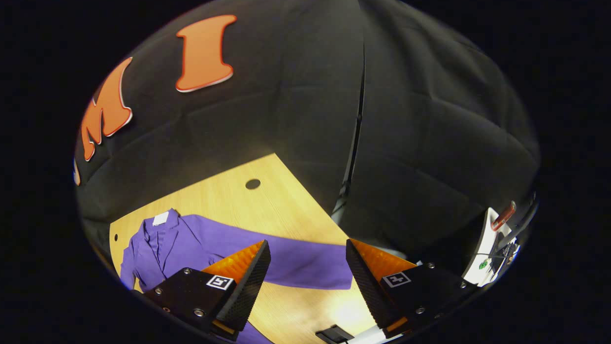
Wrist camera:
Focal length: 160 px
How far is the pale wooden table at (279, 210) from me, looking through this camera, in inches? Format: JSON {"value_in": 16.5}
What depth does the camera see the spot at (328, 99) at, in inches? Format: JSON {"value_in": 21.7}
Can you see whether the spot at (282, 250) or the spot at (241, 145) is farther from the camera? Format: JSON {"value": "spot at (241, 145)"}
The spot at (351, 230) is how far from the camera, in inches? Format: JSON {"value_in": 40.3}
The spot at (250, 138) farther than the spot at (271, 82) by, in inches? Format: JSON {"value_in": 5.4}
